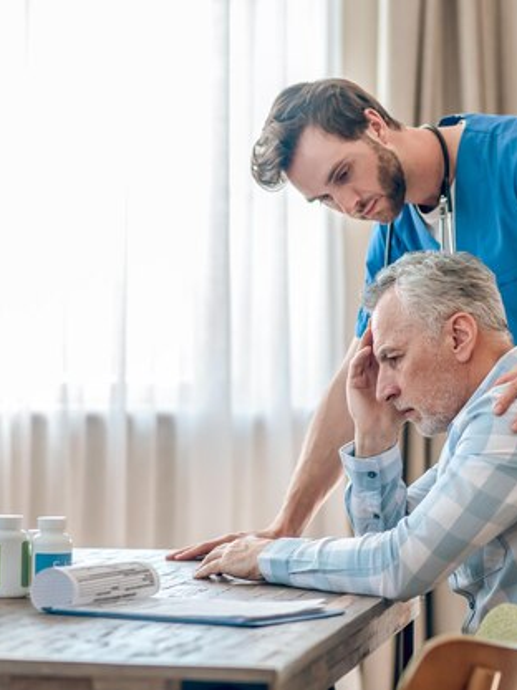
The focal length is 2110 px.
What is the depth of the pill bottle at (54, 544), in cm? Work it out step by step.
Endpoints: (52, 516), (52, 567)
True size ≈ 6.6 cm
Apparent size = 567 − 516 = 51 px
Depth = focal length × true size ÷ apparent size = 2110 × 6.6 ÷ 51 = 273.1 cm
